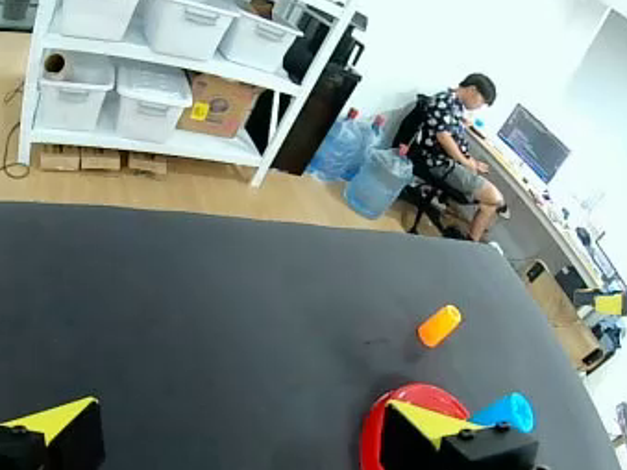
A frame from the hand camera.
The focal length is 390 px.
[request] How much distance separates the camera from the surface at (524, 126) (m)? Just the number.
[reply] 2.484
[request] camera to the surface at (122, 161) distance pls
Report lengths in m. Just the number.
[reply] 1.499
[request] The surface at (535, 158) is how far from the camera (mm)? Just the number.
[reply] 2445
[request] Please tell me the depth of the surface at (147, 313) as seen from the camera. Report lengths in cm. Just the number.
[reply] 29.9
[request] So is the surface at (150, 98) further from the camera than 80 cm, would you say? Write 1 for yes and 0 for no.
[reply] 1
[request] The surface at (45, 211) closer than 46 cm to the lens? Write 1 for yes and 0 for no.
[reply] 1
